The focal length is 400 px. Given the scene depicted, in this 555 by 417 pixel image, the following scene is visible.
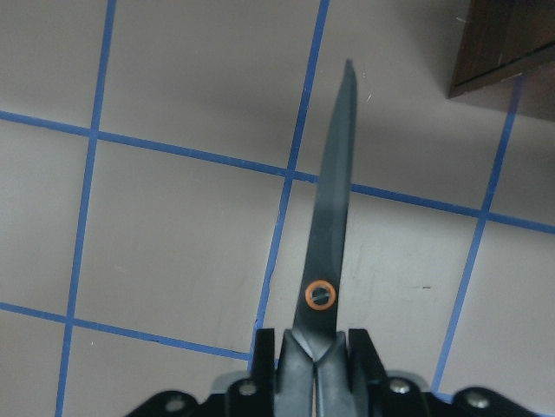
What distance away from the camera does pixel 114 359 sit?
52.3cm

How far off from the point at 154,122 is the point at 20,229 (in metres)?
0.220

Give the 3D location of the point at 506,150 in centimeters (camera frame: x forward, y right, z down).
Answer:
(47.1, 26.5, -6.7)

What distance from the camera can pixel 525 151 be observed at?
1.543 ft

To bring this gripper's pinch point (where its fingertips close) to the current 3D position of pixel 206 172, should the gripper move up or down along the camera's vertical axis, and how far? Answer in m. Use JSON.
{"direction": "up", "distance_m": 0.101}

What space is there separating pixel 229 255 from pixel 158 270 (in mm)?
92

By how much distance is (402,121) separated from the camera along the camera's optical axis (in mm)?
470

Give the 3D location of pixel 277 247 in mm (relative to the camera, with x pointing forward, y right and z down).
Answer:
(496, -4, 48)

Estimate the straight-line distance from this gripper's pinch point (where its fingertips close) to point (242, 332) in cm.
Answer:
37.2

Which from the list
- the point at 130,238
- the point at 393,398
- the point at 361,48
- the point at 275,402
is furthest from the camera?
the point at 130,238

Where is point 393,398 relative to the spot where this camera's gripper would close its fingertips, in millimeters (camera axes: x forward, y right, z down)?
(-53, 18, -7)

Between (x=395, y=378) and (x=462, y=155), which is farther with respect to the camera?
(x=462, y=155)

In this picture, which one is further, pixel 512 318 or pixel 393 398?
pixel 512 318

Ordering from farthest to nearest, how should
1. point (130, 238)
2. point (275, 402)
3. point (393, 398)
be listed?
point (130, 238)
point (275, 402)
point (393, 398)

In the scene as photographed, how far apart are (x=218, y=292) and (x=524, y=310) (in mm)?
382

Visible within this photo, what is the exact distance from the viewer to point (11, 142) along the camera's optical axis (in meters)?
0.486

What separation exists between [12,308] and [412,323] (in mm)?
513

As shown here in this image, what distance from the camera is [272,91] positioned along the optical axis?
18.45 inches

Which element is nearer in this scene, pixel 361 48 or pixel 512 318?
pixel 361 48

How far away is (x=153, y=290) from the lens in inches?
20.01

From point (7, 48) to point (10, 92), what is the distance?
0.167ft

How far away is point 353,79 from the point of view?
168 millimetres

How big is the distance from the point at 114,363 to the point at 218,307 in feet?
0.524

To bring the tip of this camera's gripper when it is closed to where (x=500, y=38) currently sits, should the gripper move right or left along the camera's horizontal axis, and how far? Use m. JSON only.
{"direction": "right", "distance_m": 0.187}

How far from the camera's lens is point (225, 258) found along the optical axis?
0.500 metres

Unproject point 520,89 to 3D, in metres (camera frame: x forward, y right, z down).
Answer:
(0.383, 0.229, -0.113)

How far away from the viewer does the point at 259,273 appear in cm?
50.1
